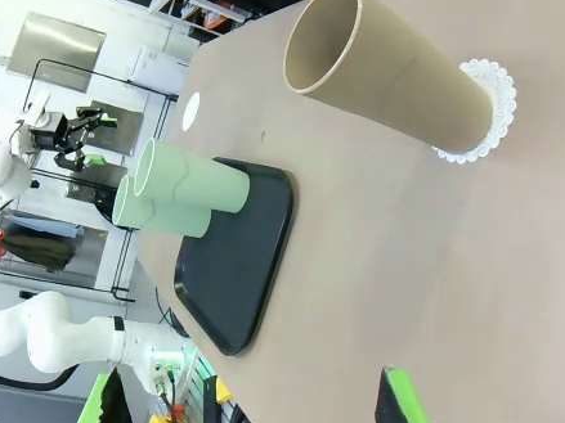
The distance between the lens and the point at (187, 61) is 4.37m.
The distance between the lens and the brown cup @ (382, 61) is 0.28m.
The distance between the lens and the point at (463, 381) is 0.32m.
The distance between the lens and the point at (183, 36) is 4.37m.
